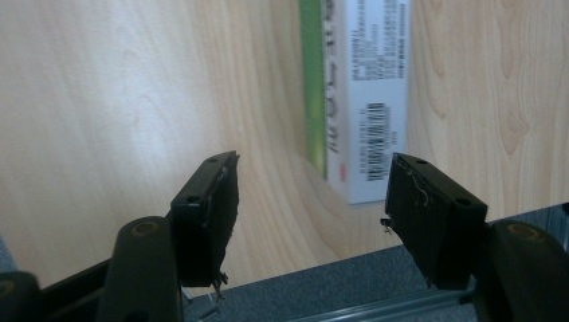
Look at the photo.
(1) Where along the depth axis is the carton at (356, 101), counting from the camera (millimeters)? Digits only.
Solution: 131
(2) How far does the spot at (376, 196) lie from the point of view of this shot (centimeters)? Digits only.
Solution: 14.4
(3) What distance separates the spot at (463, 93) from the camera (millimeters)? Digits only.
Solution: 237
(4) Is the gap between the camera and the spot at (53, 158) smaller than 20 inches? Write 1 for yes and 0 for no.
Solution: 1
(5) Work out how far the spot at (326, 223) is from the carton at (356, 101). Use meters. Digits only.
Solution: 0.142
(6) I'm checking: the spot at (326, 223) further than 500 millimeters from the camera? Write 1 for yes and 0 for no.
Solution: 0
